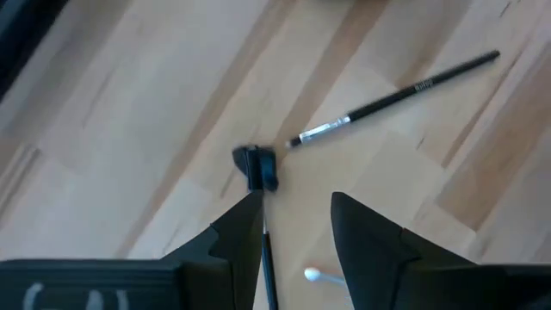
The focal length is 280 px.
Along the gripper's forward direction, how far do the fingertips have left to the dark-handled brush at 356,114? Roughly 6.1 cm.
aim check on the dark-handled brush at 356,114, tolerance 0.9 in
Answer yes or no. No.
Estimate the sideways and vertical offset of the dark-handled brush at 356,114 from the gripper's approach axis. 3.5 cm right / 2.4 cm up.
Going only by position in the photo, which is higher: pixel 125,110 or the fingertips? Pixel 125,110.
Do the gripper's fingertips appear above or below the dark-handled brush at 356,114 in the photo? Below.
